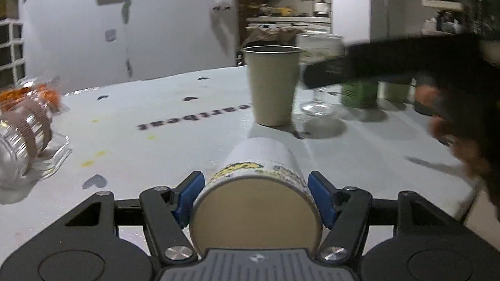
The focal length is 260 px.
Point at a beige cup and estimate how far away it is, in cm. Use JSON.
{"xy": [273, 70], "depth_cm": 33.8}
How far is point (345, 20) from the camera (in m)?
2.020
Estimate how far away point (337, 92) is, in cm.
53.6
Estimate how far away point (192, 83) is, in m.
0.628
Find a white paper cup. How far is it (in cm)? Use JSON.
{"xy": [257, 204], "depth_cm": 10.0}
